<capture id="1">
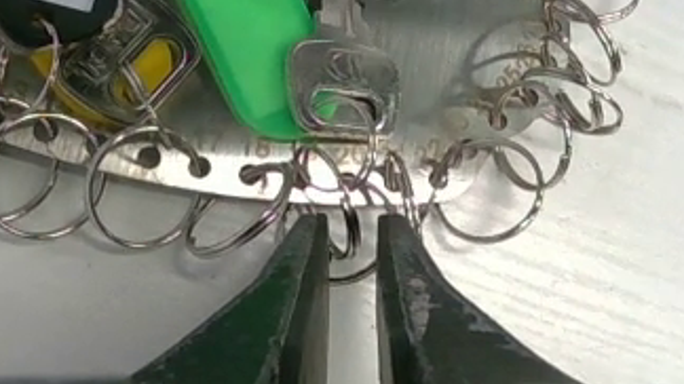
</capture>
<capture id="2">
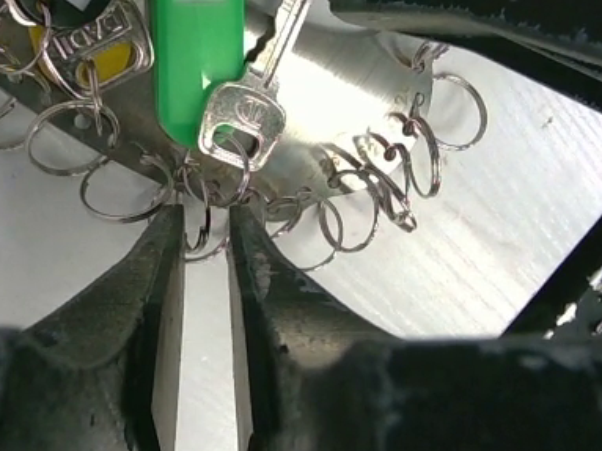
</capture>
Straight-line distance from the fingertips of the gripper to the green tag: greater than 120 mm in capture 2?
no
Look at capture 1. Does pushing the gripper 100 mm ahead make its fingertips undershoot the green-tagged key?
no
